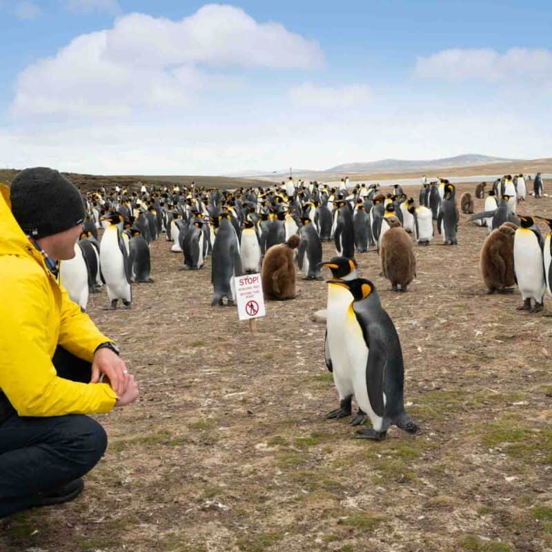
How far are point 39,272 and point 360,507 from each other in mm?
1932

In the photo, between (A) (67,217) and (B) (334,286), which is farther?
(B) (334,286)

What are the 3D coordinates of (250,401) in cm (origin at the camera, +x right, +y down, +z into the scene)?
(-20, 98, 529)

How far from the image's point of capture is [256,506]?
342cm

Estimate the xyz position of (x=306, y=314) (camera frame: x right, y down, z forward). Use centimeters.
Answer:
(40, 52, 902)

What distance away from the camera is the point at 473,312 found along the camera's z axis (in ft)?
27.5

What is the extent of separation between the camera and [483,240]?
1692cm

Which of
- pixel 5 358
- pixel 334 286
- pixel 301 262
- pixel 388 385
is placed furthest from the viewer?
pixel 301 262

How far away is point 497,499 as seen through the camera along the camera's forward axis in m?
3.43

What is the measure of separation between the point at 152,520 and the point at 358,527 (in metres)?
1.00

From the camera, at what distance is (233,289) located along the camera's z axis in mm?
10344

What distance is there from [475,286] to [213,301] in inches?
161

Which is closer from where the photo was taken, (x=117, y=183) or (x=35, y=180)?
(x=35, y=180)

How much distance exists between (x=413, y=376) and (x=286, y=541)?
3.02 metres

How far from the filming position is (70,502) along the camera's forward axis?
3.47 m

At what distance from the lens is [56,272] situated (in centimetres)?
302

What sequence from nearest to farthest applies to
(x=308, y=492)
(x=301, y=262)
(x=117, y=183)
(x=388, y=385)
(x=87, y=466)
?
(x=87, y=466) < (x=308, y=492) < (x=388, y=385) < (x=301, y=262) < (x=117, y=183)

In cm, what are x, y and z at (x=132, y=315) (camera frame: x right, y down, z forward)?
(-206, 57, 977)

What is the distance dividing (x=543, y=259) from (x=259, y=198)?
21465 millimetres

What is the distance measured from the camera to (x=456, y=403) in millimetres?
4973

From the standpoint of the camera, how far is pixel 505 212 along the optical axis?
14367 millimetres

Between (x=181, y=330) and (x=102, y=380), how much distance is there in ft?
17.6

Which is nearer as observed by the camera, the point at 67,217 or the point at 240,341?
the point at 67,217
